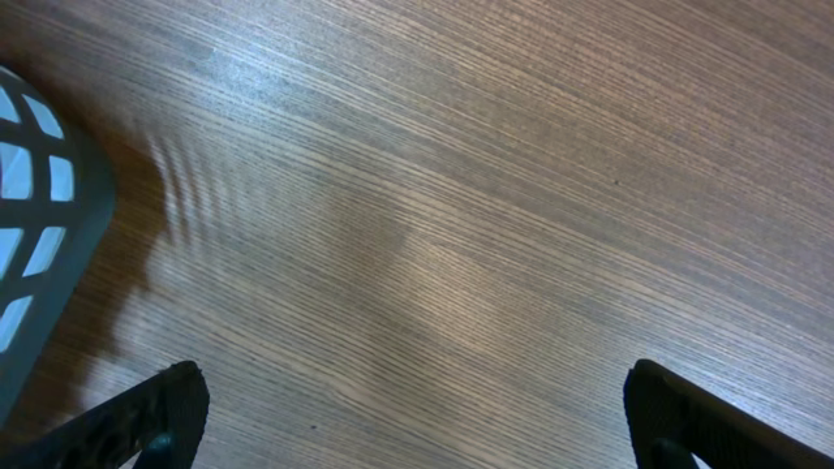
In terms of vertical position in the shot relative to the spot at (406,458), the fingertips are further up.
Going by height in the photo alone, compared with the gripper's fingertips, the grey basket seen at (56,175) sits higher.
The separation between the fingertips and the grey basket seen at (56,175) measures 6.5 inches.
